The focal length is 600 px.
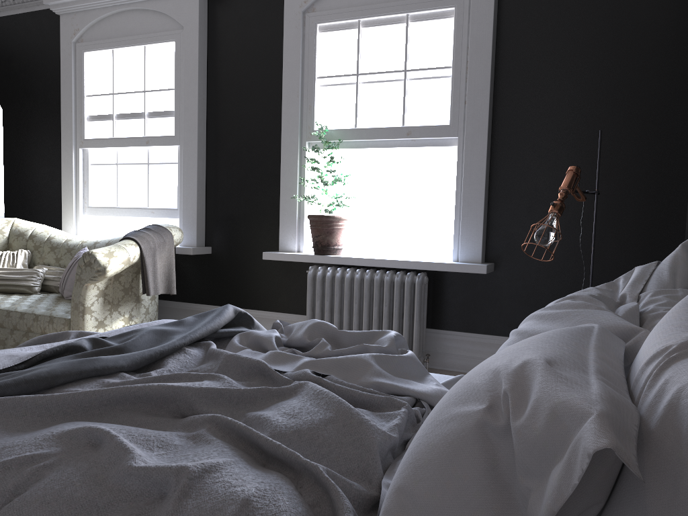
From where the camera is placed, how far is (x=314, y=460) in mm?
1391

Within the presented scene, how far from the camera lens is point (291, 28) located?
17.2ft

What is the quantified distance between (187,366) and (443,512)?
139 cm

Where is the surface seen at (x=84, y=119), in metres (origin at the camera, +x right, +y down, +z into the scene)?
(-2.77, -1.61, 6.38)

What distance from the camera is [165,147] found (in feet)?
19.8

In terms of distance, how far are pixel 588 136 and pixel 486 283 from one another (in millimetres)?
1344

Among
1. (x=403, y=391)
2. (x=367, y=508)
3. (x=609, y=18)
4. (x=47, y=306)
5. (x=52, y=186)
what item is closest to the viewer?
(x=367, y=508)

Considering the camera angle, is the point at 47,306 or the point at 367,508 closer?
the point at 367,508

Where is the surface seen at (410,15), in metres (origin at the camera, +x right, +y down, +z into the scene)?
(0.54, -2.07, 4.84)

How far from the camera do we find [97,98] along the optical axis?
6.31 meters

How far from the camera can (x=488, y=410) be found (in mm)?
1024

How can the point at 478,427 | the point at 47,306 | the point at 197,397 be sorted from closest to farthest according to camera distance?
1. the point at 478,427
2. the point at 197,397
3. the point at 47,306

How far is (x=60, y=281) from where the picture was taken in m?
5.34

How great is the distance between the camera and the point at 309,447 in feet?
4.65

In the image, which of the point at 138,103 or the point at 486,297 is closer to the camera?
the point at 486,297

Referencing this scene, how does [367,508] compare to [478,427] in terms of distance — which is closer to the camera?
[478,427]

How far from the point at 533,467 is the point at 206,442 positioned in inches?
32.1

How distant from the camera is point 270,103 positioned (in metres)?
5.53

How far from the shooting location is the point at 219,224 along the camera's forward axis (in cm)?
586

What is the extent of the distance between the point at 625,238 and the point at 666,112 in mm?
923

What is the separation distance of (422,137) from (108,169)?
351cm

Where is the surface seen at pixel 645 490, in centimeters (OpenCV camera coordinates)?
(44, 32, 87)

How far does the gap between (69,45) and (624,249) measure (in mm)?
5814
